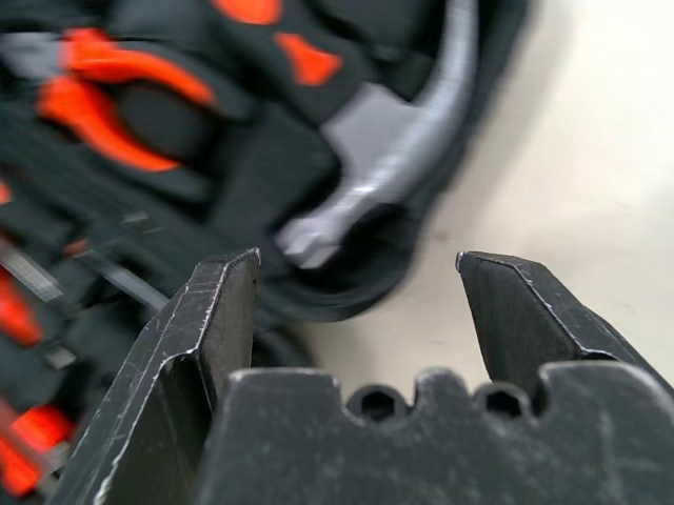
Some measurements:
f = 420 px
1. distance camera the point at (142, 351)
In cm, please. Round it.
Approximately 6cm.
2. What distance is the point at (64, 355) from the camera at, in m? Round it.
Approximately 0.18m.
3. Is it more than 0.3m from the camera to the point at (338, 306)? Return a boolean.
False
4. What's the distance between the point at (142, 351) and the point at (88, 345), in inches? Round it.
Approximately 6in.
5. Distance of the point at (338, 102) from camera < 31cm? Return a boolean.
True
